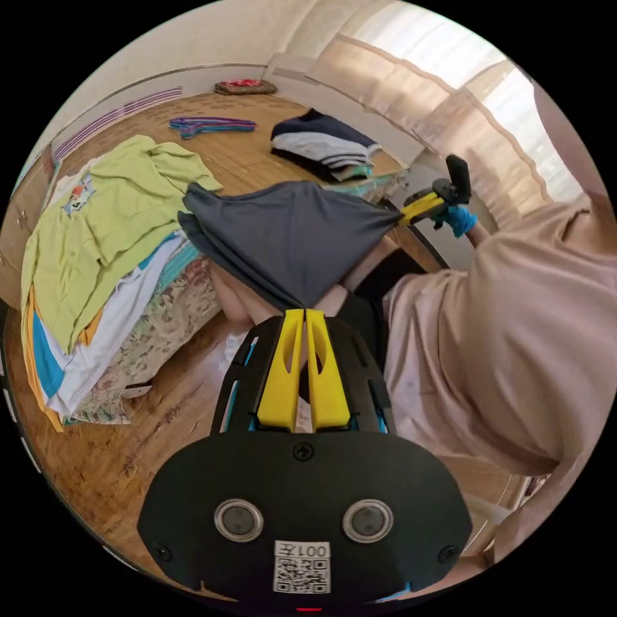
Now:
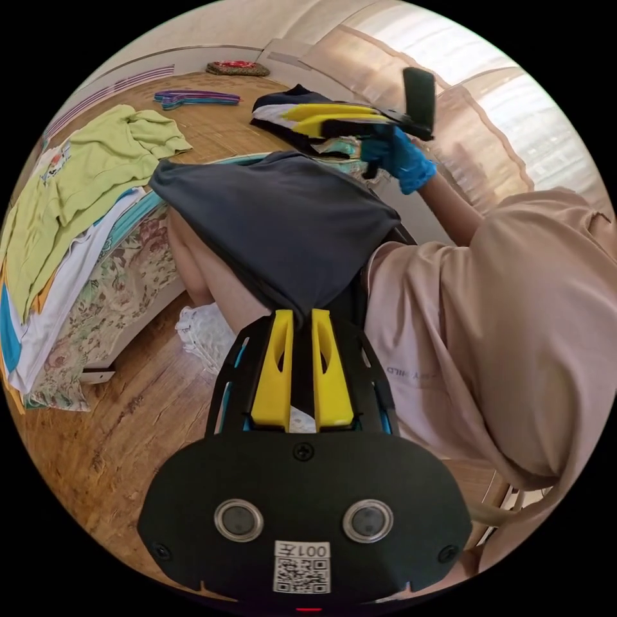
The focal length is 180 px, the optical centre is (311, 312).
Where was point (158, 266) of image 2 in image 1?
[201, 297]
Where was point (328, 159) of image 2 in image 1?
[348, 184]
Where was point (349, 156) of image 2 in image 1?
[366, 176]
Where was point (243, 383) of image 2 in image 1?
on the gripper
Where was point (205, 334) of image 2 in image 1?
hidden
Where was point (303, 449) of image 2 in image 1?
on the gripper
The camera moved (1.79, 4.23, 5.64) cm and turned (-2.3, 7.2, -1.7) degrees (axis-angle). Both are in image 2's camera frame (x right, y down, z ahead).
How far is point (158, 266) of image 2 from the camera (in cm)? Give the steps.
Match in image 1: (201, 297)
Lens distortion: too large to triangulate
Depth by eye ~ 31.8 cm
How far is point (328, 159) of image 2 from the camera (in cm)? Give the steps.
Match in image 1: (348, 184)
Lens distortion: too large to triangulate
Depth by eye ~ 51.0 cm
